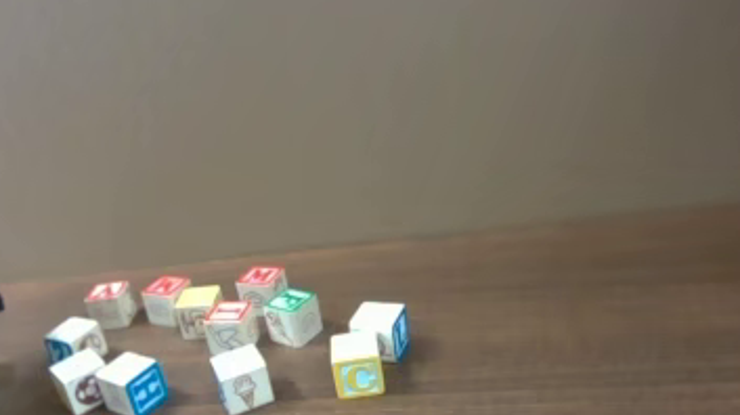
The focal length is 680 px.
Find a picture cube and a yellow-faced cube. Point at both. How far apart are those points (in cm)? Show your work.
Picture cube: pixel (240, 365), depth ~ 43.2 cm
Yellow-faced cube: pixel (357, 361), depth ~ 41.9 cm
Offset in the image plane ~ 7.4 cm
Depth offset = 43.2 - 41.9 = 1.3 cm
Total distance = sqrt(offset in the image plane**2 + depth offset**2) = sqrt(7.4**2 + 1.3**2) = 7.5 cm
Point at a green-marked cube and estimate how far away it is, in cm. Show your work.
Location: (290, 309)
Edge pixels: (293, 290), (293, 346)
Span in the image = 346 - 290 = 56 px
Actual span ~ 4.1 cm
Depth = focal length * actual span / span in the image = 680 * 4.1 / 56 = 49.8 cm
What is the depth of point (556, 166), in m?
0.59
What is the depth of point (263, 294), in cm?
53.3
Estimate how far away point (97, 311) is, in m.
0.56
